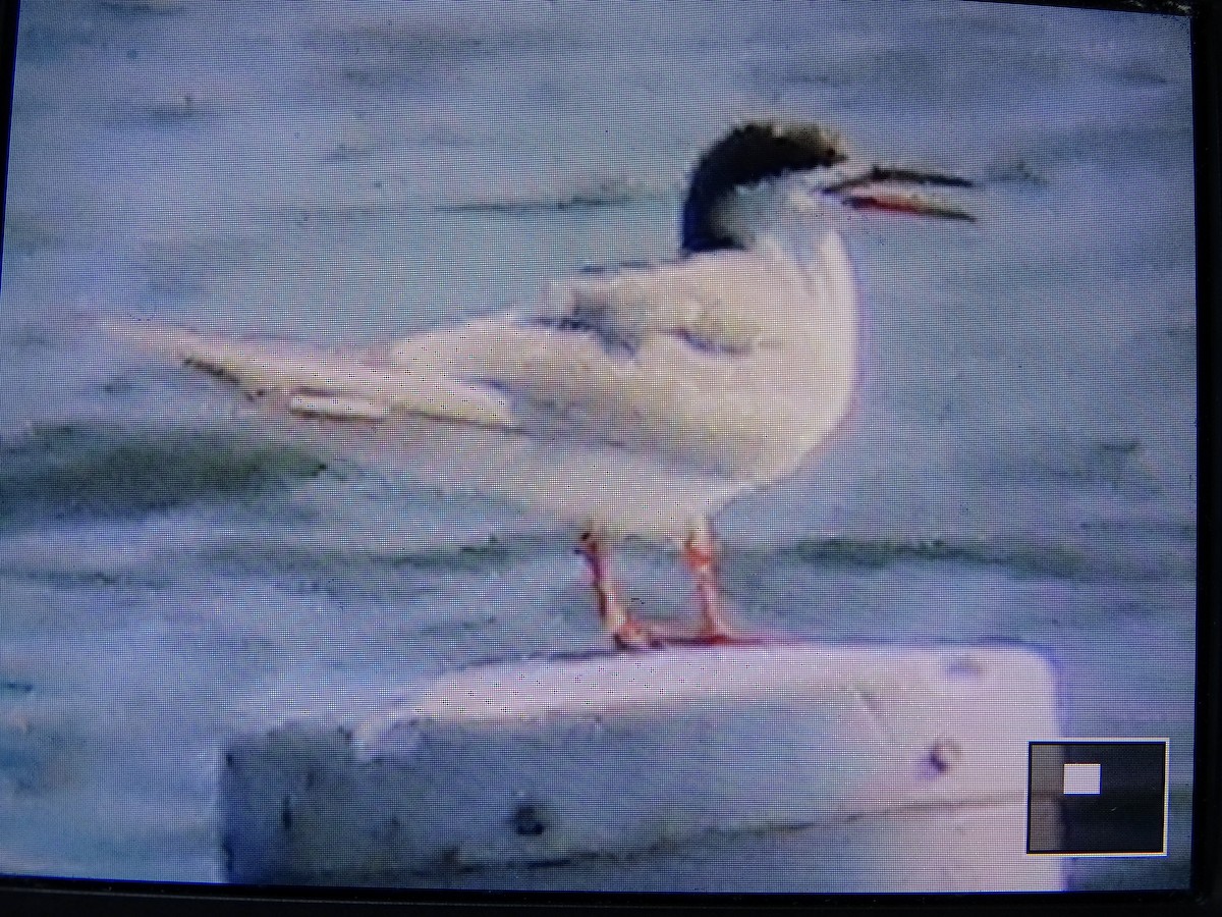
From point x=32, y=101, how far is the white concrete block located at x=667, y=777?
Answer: Approximately 13.5 inches.
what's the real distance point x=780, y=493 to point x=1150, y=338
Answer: Approximately 6.0 inches.
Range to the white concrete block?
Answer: Approximately 26.8 inches.
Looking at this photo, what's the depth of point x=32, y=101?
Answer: Approximately 26.7 inches.
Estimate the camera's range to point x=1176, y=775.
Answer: Approximately 27.3 inches.
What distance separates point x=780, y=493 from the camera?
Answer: Approximately 27.0 inches.
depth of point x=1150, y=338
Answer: Approximately 27.5 inches.
